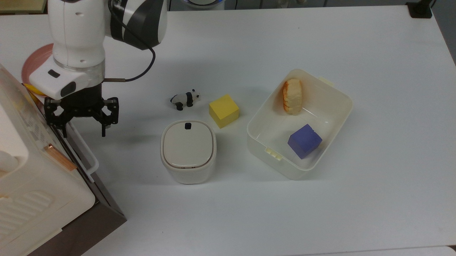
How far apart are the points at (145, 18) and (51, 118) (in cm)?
29.1
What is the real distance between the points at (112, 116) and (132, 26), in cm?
22.0
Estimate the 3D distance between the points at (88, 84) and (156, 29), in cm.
15.9
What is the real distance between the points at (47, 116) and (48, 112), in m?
0.013
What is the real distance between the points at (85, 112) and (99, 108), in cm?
2.9
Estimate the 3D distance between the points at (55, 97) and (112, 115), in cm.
16.5
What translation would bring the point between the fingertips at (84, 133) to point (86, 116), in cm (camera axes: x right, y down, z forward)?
2.7, -3.9, -5.3
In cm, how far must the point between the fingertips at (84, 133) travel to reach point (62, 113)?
7.1
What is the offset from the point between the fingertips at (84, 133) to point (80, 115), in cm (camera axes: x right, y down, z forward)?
1.8, -4.0, -5.8
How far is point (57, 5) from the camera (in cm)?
47.5
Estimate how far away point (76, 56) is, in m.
0.534
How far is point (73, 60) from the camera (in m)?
0.538
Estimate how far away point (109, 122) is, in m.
0.714
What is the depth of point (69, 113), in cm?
65.0
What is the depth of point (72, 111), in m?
0.646
